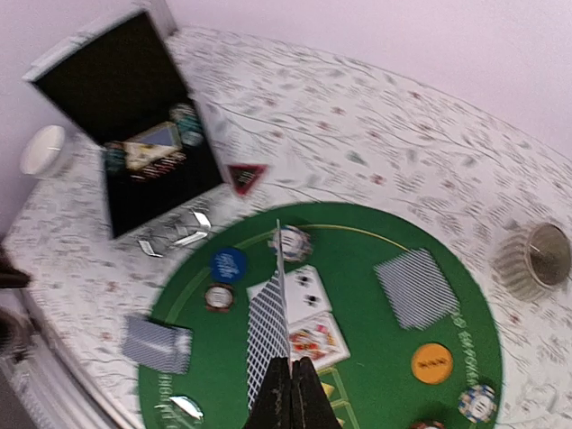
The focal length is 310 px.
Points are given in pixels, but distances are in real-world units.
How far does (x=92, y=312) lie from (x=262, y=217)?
292 millimetres

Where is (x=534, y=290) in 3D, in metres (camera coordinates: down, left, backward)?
(0.093, -0.300, -0.279)

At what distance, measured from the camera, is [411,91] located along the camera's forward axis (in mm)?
476

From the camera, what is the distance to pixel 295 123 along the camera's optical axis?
1.533ft

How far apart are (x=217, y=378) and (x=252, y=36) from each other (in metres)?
0.63

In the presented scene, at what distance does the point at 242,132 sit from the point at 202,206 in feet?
0.45

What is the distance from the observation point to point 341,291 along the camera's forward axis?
359 mm

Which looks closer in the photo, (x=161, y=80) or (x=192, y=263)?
(x=192, y=263)

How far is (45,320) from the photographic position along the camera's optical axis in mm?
375

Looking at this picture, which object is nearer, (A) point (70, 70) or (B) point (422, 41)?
(A) point (70, 70)

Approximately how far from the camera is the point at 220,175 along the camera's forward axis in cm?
42.1

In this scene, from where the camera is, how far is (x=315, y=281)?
366mm

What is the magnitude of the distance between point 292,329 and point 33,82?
491 millimetres

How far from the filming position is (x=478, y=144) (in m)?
0.42

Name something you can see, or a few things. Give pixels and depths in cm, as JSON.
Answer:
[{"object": "grey-blue-backed playing card", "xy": [267, 335], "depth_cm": 12.7}]

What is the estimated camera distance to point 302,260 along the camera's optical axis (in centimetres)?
37.9

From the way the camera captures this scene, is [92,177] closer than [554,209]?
No

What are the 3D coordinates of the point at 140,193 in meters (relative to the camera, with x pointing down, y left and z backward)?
(-0.032, 0.221, -0.430)
